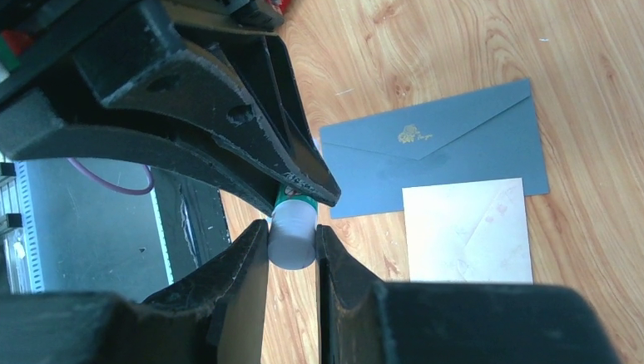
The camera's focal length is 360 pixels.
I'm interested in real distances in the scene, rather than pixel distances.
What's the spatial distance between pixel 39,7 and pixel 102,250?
Roughly 62.5 centimeters.
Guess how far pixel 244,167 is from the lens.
Roughly 13.9 centimeters.
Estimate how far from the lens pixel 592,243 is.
Roughly 32.1 centimeters.
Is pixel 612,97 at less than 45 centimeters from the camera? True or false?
True.
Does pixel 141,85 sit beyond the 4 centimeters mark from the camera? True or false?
True.
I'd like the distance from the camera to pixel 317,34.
Roughly 44.1 centimeters.
